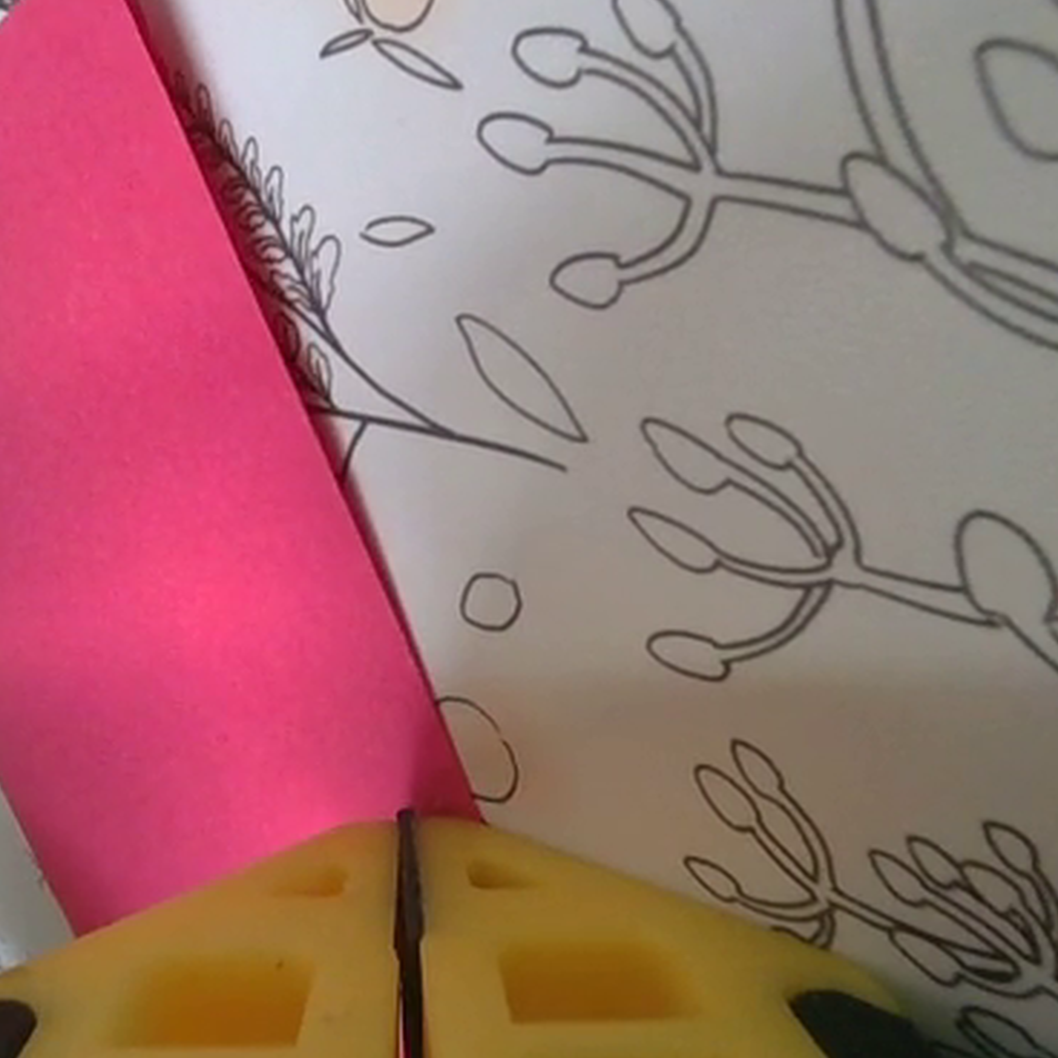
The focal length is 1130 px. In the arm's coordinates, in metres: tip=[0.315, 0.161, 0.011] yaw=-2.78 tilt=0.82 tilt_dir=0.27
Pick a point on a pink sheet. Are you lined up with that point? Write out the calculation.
Pink sheet: at (116, 504)
Going straight down, the gripper lands at: (422, 861)
Gap right in the image ≈ -0.042 m
Gap up in the image ≈ 0.020 m
Image right, in the arm's axes = (cos(yaw), sin(yaw)) = (cos(-2.78), sin(-2.78)) = (-0.935, -0.354)
Image up, in the arm's axes = (-sin(yaw), cos(yaw)) = (0.354, -0.935)
Move = gap right × image right + gap up × image up = -0.042 × (-0.935, -0.354) + 0.020 × (0.354, -0.935) = (0.046, -0.004) m
Goal = tip + move = (0.315, 0.161) + (0.046, -0.004) = (0.361, 0.157) m
Distance to move = √(0.046² + (-0.004)²) = 0.046 m
Lined up (within 0.02 m)? 0.046 ≥ 0.02, so no
